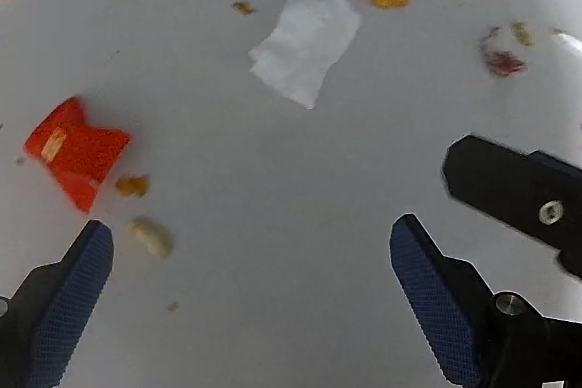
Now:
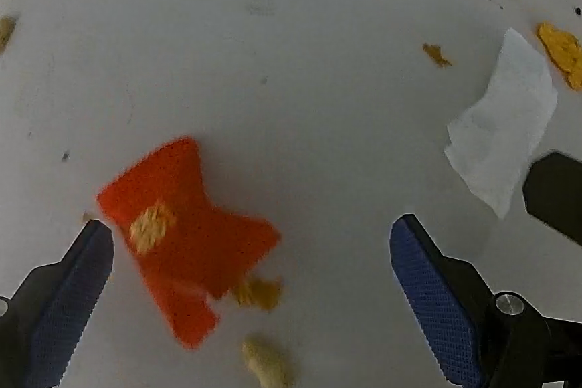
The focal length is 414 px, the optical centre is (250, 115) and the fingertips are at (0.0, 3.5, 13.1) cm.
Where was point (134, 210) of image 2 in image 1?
[43, 141]
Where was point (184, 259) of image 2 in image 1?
[74, 159]
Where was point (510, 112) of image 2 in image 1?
[307, 34]
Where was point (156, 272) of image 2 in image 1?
[58, 169]
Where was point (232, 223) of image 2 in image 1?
[103, 133]
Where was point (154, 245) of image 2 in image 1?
[56, 154]
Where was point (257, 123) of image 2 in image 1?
[116, 78]
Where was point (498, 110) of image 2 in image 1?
[294, 35]
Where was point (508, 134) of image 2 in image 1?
[309, 50]
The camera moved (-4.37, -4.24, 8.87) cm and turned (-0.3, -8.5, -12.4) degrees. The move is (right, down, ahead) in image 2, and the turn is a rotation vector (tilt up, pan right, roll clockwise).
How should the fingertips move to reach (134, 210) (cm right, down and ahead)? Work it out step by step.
Match in image 1: (43, 141)
Lens distortion: significant, but it mostly cancels in the depth
With the camera's turn undone = (43, 141) rotated by (0.3, 8.5, 12.4) degrees = (114, 101)
Shift in y = 101 - 210 = -109 px
Pixels from centre = 101 - 115 = -14 px
Depth = (focal length * move down - pixels from centre * move ahead) / shift = (414 * (-4.24) - (-14) * 8.87) / (-109) = (-1755.36 - (-124.18)) / (-109) = -1631.18 / (-109) = 15.0 cm
Right of the camera ~ -4.4 cm
Down from the camera ~ 3.6 cm
From the fingertips = (right, down, depth) - fingertips = (-4.4, 3.6, 15.0) - (0.0, 3.5, 13.1) = (-4.4, 0.1, 1.9) cm
Is that point where the fingertips would close? no
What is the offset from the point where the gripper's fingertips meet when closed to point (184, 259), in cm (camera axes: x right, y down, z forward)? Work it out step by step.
Match in image 1: (74, 159)
Lens distortion: significant, but it mostly cancels in the depth
With the camera's turn undone = (74, 159) rotated by (0.3, 8.5, 12.4) degrees = (138, 124)
Shift in y = 124 - 259 = -135 px
Pixels from centre = 124 - 115 = 9 px
Depth = (focal length * move down - pixels from centre * move ahead) / shift = (414 * (-4.24) - 9 * 8.87) / (-135) = (-1755.36 - 79.83) / (-135) = -1835.19 / (-135) = 13.6 cm
Right of the camera ~ -2.3 cm
Down from the camera ~ 5.0 cm
From the fingertips = (right, down, depth) - fingertips = (-2.3, 5.0, 13.6) - (0.0, 3.5, 13.1) = (-2.3, 1.5, 0.5) cm
Is that point where the fingertips would close? maybe
